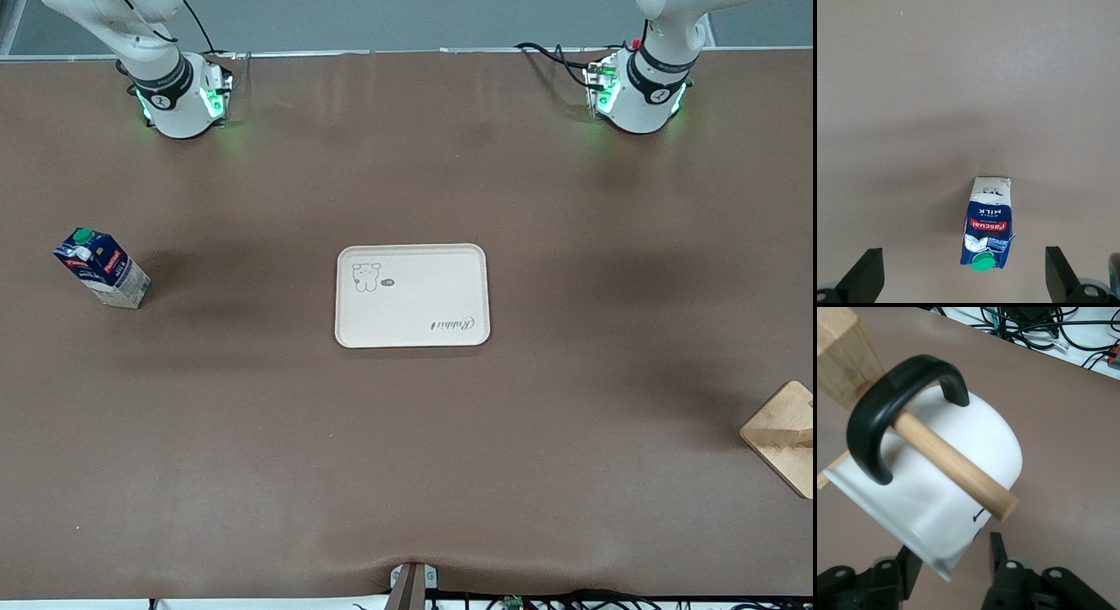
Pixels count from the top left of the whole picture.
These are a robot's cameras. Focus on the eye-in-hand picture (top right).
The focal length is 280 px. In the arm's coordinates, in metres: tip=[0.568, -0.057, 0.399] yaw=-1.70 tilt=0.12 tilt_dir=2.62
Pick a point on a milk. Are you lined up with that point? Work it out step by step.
Milk: at (987, 225)
Spot straight below the gripper: (984, 137)
Error right in the image: about 0.009 m
Error up in the image: about -0.109 m
Image right, in the arm's axes = (cos(yaw), sin(yaw)) = (cos(-1.70), sin(-1.70)) = (-0.129, -0.992)
Image up, in the arm's axes = (-sin(yaw), cos(yaw)) = (0.992, -0.129)
Move = error right * image right + error up * image up = 0.009 * (-0.129, -0.992) + (-0.109) * (0.992, -0.129) = (-0.109, 0.005) m
Target = tip + move = (0.568, -0.057) + (-0.109, 0.005) = (0.459, -0.052) m
Length of the move = sqrt((-0.109)^2 + 0.005^2) = 0.109 m
Lined up (within 0.02 m)? 0.109 >= 0.02, so no
